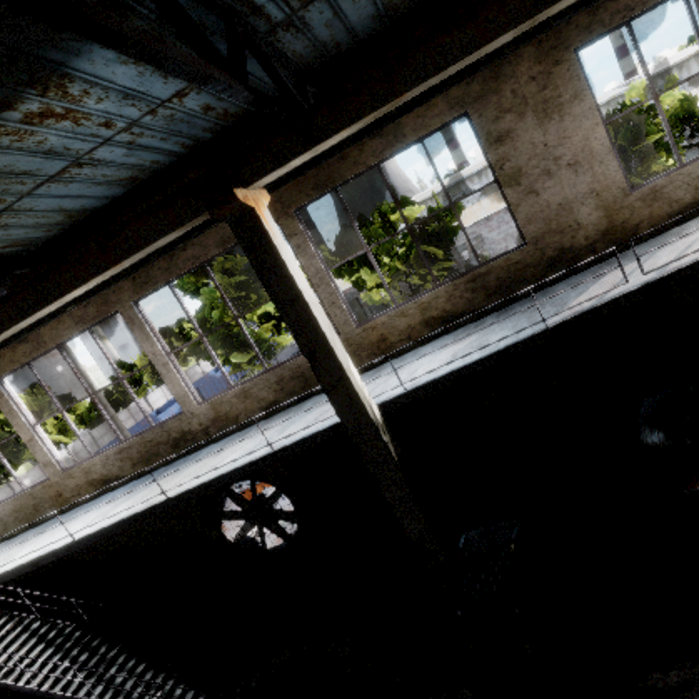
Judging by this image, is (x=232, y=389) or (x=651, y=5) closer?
(x=651, y=5)

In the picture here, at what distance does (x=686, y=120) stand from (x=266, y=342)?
73.4ft

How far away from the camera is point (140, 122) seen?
848 cm

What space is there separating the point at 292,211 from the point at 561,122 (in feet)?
17.1

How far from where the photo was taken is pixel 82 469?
1331cm

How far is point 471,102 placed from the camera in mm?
9376

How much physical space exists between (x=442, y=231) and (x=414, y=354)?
1495 cm

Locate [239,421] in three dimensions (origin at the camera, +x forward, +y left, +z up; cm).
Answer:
(1211, 238, -159)

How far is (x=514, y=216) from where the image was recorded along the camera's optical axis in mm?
9807

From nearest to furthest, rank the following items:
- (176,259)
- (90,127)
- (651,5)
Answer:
(90,127), (651,5), (176,259)

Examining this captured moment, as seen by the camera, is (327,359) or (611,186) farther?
(611,186)

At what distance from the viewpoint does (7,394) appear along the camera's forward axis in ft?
43.3

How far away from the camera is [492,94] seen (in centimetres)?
927

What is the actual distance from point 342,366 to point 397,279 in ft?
56.5

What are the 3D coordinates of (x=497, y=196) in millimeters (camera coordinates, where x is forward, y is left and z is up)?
(33772, -9702, 9901)

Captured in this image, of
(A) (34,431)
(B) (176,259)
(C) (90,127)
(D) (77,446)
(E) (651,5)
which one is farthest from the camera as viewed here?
(D) (77,446)

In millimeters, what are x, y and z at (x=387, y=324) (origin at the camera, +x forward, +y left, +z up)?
(10805, -830, 512)

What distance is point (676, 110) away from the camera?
836 inches

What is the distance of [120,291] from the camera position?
464 inches

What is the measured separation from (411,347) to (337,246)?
15.6m

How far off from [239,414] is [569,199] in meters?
8.10

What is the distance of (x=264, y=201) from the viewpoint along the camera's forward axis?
8.04 metres

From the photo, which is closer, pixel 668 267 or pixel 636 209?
pixel 668 267
